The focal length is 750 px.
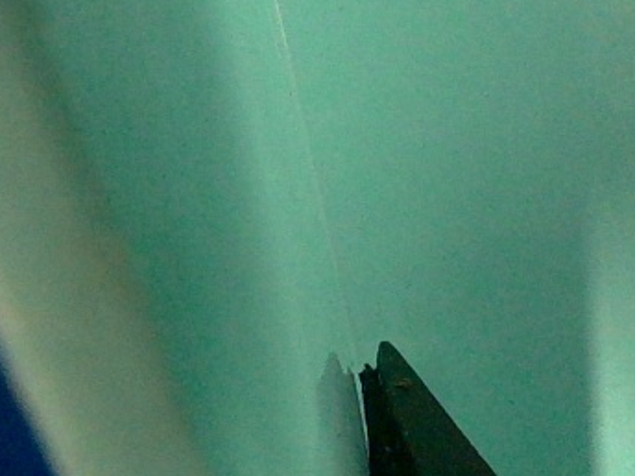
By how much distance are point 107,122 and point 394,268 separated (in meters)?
0.057

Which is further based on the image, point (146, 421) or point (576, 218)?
point (576, 218)

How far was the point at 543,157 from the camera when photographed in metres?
0.122

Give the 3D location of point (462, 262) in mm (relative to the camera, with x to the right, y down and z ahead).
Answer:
(24, 4, 127)

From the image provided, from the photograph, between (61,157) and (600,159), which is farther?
(600,159)

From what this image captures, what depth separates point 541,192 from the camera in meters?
0.124

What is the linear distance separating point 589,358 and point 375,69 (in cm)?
6.3

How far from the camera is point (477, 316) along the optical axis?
0.130m

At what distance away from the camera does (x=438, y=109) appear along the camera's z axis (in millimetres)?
119

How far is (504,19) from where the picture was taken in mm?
115

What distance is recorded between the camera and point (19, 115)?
0.078 m

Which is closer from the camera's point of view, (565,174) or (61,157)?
(61,157)

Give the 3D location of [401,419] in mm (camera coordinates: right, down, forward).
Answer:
(9, 20, 84)

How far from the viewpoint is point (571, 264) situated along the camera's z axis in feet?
0.420

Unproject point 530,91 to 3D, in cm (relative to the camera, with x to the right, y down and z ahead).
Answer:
(3.4, -2.3, 11.9)

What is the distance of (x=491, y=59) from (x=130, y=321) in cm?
6.9

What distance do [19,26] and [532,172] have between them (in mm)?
82

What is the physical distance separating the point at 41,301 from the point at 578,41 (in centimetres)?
8.7

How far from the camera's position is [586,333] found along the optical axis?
0.131 metres

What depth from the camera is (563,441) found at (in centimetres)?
13.7
